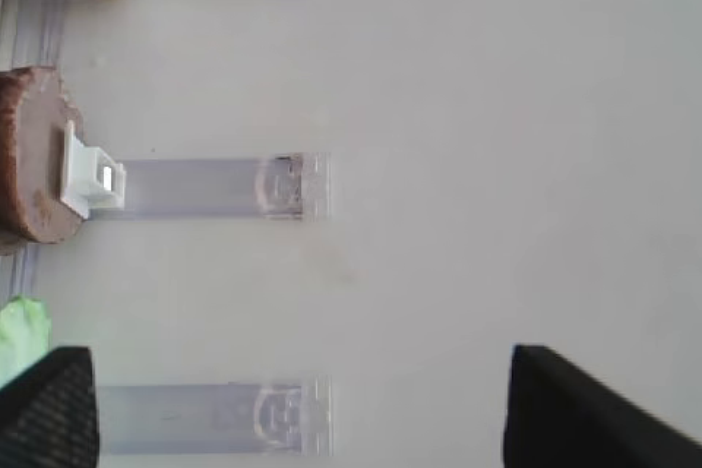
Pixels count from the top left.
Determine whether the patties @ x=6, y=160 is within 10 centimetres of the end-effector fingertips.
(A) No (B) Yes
A

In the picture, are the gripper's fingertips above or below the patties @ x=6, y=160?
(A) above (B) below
B

